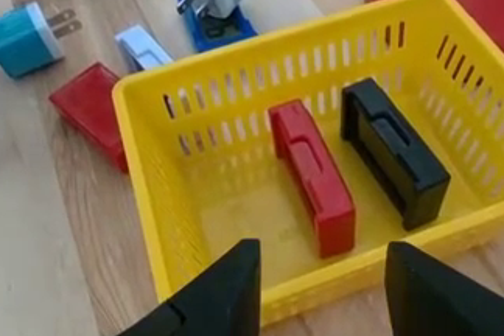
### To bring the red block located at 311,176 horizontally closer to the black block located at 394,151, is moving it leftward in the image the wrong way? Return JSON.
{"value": "yes"}

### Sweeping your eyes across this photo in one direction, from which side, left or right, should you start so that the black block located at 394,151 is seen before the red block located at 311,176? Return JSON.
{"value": "right"}

